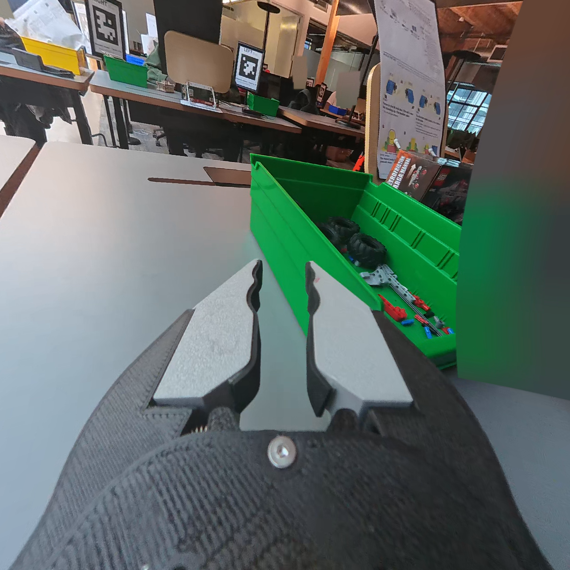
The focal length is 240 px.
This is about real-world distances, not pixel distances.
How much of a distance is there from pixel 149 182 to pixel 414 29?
0.675 m

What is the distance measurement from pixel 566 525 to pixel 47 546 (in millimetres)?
283

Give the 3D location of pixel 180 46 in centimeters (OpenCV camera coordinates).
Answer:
(-53.2, -120.9, 121.2)

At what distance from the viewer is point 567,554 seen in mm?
148

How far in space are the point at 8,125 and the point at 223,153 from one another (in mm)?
1422

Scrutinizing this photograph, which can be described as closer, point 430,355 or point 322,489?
point 322,489

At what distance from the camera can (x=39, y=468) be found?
0.406 ft

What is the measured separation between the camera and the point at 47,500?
116 mm

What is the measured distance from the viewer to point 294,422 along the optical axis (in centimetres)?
17.0

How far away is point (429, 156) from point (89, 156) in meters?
0.651

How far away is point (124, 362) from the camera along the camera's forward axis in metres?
0.175

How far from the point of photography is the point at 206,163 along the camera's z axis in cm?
56.9

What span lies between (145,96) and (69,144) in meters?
1.084

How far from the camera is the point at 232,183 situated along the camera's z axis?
0.506m

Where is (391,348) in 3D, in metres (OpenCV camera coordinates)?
(0.035, 0.021, 0.078)

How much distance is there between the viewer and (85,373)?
0.163m

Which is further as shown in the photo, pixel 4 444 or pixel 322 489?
pixel 4 444

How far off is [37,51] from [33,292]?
1812 mm

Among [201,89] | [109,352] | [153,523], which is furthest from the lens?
[201,89]

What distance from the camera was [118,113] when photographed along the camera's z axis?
57.89 inches

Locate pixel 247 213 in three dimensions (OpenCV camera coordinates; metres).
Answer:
(-0.065, -0.123, 0.414)

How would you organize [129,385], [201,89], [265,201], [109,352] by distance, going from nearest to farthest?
[129,385] → [109,352] → [265,201] → [201,89]

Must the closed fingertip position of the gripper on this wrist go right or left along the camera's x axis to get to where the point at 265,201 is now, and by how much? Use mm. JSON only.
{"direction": "left", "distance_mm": 22}

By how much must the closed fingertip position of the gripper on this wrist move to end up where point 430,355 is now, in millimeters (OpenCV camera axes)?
(108, 68, 25)

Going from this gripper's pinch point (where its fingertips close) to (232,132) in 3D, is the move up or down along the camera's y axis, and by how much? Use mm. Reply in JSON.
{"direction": "up", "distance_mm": 1003}

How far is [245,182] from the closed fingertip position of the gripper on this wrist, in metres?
0.439

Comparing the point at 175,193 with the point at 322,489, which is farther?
the point at 175,193
